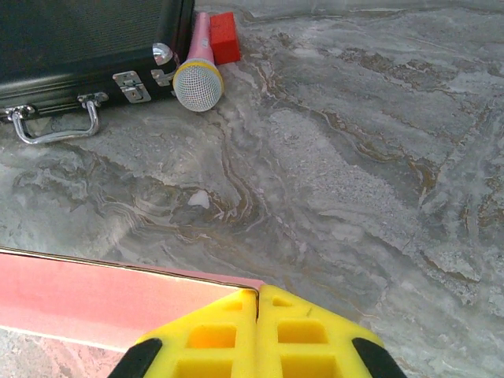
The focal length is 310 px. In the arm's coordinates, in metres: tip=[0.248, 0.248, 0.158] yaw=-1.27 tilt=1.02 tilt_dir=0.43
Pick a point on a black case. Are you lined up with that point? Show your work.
Black case: at (74, 54)
Going straight down, the gripper lands at: (297, 348)
Error right in the image ≈ -0.207 m
Error up in the image ≈ 0.280 m
Image right, in the arm's axes = (cos(yaw), sin(yaw)) = (cos(-1.27), sin(-1.27)) = (0.296, -0.955)
Image up, in the arm's axes = (-sin(yaw), cos(yaw)) = (0.955, 0.296)
Move = error right × image right + error up × image up = -0.207 × (0.296, -0.955) + 0.280 × (0.955, 0.296) = (0.206, 0.281) m
Goal = tip + move = (0.248, 0.248) + (0.206, 0.281) = (0.454, 0.529) m
Distance to move = √(0.206² + 0.281²) = 0.348 m
Lined up (within 0.02 m)? 0.348 ≥ 0.02, so no
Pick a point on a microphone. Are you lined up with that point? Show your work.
Microphone: at (198, 83)
Going straight down, the gripper lands at: (297, 348)
Error right in the image ≈ -0.073 m
Error up in the image ≈ 0.234 m
Image right, in the arm's axes = (cos(yaw), sin(yaw)) = (cos(-1.27), sin(-1.27)) = (0.296, -0.955)
Image up, in the arm's axes = (-sin(yaw), cos(yaw)) = (0.955, 0.296)
Move = error right × image right + error up × image up = -0.073 × (0.296, -0.955) + 0.234 × (0.955, 0.296) = (0.202, 0.139) m
Goal = tip + move = (0.248, 0.248) + (0.202, 0.139) = (0.450, 0.387) m
Distance to move = √(0.202² + 0.139²) = 0.245 m
Lined up (within 0.02 m)? 0.245 ≥ 0.02, so no
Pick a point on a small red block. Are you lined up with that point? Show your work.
Small red block: at (224, 42)
Going straight down, the gripper lands at: (297, 348)
Error right in the image ≈ -0.053 m
Error up in the image ≈ 0.316 m
Image right, in the arm's axes = (cos(yaw), sin(yaw)) = (cos(-1.27), sin(-1.27)) = (0.296, -0.955)
Image up, in the arm's axes = (-sin(yaw), cos(yaw)) = (0.955, 0.296)
Move = error right × image right + error up × image up = -0.053 × (0.296, -0.955) + 0.316 × (0.955, 0.296) = (0.286, 0.144) m
Goal = tip + move = (0.248, 0.248) + (0.286, 0.144) = (0.534, 0.392) m
Distance to move = √(0.286² + 0.144²) = 0.320 m
Lined up (within 0.02 m)? 0.320 ≥ 0.02, so no
